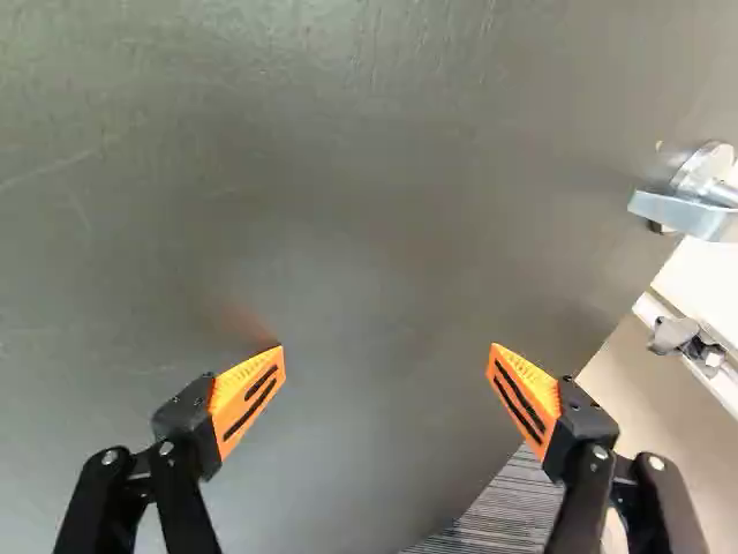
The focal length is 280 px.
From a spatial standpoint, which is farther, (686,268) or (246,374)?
(686,268)

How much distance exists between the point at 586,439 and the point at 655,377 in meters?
1.000

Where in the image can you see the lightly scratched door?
(287, 173)

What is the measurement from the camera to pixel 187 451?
0.104 meters

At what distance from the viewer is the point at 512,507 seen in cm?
88.4

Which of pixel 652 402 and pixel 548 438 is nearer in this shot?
pixel 548 438

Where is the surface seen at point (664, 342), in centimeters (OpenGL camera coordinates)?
(60.7, -11.3, -56.2)

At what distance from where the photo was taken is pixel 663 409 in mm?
734

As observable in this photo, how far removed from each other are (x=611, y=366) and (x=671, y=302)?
0.370 metres

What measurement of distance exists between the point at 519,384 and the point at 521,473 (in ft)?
3.691

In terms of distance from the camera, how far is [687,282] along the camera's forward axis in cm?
62.8

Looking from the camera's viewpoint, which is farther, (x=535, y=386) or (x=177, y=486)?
(x=535, y=386)

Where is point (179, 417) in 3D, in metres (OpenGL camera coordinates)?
(-0.081, -0.053, -0.112)

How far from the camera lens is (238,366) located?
14.8 cm

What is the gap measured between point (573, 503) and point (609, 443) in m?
0.040

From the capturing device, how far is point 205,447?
0.372ft

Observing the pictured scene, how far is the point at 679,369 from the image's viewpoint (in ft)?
2.322

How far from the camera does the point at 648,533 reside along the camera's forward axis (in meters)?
0.083
